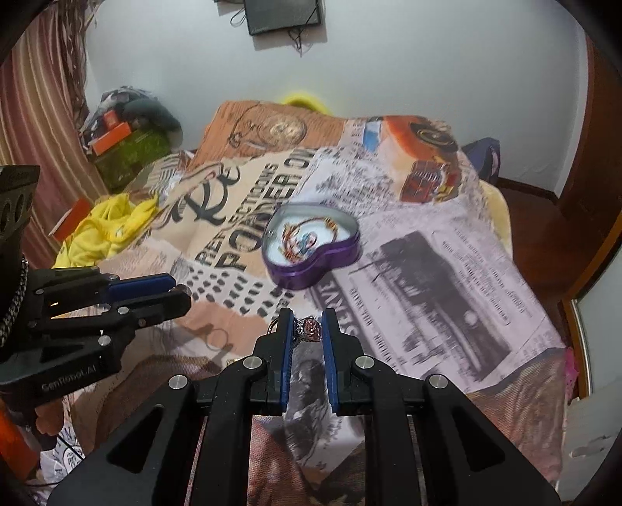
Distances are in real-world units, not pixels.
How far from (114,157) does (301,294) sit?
5.501 feet

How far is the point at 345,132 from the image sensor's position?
0.63 metres

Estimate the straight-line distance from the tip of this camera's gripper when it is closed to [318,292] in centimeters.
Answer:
9.1

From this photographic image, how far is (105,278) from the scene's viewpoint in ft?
0.41

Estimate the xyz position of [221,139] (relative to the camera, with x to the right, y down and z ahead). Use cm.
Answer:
(-22.8, -32.8, 58.1)

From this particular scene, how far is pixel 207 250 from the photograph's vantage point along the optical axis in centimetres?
27.2

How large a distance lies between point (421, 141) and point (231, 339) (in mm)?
632

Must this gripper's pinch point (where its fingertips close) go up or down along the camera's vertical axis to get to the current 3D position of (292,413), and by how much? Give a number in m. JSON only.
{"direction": "down", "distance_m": 0.072}

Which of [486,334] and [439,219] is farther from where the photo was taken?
[439,219]

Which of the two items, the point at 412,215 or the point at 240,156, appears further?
the point at 240,156

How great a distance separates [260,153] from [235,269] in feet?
1.15

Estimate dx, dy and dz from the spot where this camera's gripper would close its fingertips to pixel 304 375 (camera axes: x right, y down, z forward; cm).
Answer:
(0.0, 5.1, 3.3)

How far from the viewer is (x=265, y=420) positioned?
0.14 m

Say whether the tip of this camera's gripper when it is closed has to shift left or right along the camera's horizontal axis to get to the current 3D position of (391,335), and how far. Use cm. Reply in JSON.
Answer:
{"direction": "right", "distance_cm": 6.7}

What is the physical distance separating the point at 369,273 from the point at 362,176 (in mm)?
193

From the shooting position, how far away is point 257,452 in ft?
0.39

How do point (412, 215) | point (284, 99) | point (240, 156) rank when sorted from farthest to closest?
point (284, 99)
point (240, 156)
point (412, 215)

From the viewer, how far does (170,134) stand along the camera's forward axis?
4.736 ft

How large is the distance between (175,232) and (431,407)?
0.33 m

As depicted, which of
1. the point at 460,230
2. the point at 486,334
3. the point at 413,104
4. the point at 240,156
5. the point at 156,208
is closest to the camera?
the point at 486,334

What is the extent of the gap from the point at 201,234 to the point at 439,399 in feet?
1.00

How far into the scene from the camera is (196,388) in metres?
0.07

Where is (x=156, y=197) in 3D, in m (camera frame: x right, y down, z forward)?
(-0.457, -0.188, 0.631)

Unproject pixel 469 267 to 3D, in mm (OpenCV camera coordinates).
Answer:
(170, 10, 203)

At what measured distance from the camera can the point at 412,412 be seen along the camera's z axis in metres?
0.06

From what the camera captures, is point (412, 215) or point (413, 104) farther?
point (413, 104)

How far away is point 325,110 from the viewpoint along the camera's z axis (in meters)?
1.22
